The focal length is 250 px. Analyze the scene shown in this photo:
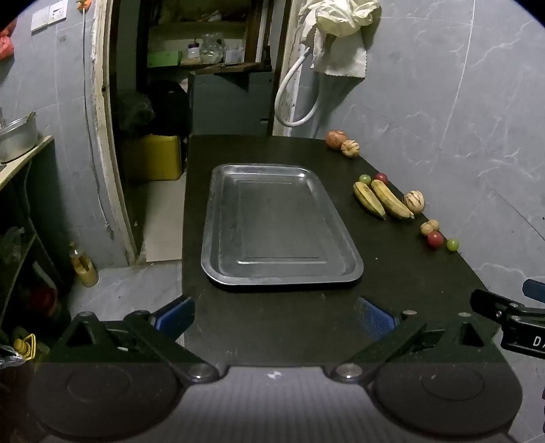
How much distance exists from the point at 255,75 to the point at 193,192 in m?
1.019

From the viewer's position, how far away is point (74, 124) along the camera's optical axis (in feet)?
2.185

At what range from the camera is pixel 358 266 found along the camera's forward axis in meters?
0.319

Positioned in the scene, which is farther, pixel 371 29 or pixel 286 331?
pixel 371 29

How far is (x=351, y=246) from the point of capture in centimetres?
34.7

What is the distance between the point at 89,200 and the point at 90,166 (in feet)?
0.538

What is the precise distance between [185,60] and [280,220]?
199.7 cm

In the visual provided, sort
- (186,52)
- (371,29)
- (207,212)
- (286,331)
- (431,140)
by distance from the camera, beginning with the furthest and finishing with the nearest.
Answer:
(186,52), (371,29), (431,140), (207,212), (286,331)

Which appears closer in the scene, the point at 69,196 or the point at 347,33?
the point at 347,33

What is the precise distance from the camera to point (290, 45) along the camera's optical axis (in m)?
0.754

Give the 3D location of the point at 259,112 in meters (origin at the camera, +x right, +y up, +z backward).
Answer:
(-0.089, 0.667, -1.258)

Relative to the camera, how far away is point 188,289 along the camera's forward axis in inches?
10.79

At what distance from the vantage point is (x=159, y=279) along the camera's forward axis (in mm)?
1164

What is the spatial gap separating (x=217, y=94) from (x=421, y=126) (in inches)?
40.08

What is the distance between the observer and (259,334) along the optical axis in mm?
245

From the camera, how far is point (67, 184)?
0.794 metres

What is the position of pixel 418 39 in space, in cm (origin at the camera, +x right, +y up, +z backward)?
(33.5, 45.7, -38.4)

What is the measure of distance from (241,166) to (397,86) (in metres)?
0.443

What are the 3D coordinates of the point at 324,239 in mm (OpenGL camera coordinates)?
(74, -7, -376)

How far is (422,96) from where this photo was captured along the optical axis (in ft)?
1.430

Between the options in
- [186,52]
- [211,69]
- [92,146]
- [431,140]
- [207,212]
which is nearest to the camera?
[207,212]

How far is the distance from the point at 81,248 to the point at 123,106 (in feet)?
3.462

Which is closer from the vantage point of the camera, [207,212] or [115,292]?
[207,212]
